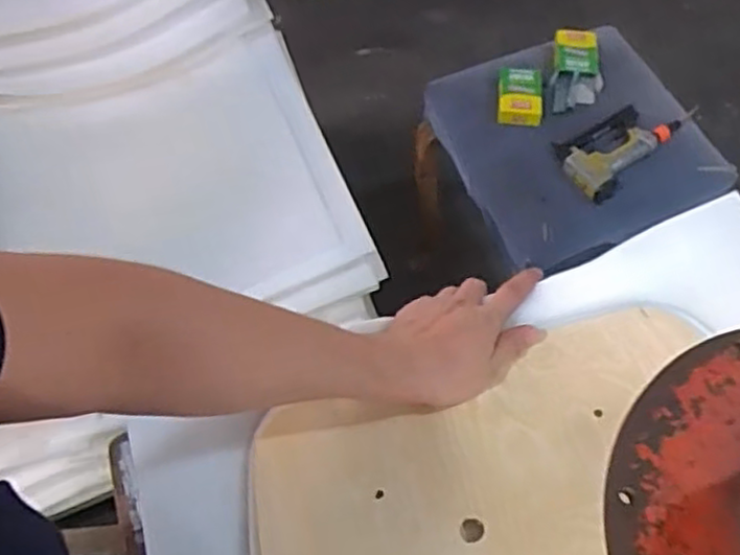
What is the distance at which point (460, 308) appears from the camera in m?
0.61

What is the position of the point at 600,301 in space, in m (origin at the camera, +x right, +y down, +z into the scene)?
(0.214, 0.022, 0.658)

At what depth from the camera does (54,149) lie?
132.5cm

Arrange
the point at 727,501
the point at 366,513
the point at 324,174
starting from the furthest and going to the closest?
1. the point at 324,174
2. the point at 366,513
3. the point at 727,501

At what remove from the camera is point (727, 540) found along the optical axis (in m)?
0.22

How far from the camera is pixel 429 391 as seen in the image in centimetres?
57.9

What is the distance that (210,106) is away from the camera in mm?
1363

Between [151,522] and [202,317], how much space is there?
0.19 metres

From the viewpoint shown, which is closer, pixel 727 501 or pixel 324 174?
pixel 727 501

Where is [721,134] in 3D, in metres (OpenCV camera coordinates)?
(1.123, -0.457, 2.221)

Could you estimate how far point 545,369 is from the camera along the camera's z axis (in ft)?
2.03

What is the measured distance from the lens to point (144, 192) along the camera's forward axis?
4.402ft

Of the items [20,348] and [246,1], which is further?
[246,1]

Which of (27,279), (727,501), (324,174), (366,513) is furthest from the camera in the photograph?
(324,174)

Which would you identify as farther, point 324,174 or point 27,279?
point 324,174

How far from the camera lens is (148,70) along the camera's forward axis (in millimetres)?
1357

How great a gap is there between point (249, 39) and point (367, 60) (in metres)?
1.12

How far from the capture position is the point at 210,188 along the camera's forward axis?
1347 millimetres

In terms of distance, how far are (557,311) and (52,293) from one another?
414 millimetres

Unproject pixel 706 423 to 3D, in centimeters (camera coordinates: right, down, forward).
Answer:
(11.6, 5.0, 24.1)

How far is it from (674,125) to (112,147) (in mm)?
1018

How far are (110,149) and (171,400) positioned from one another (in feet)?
3.19

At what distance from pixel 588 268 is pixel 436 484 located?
0.24m
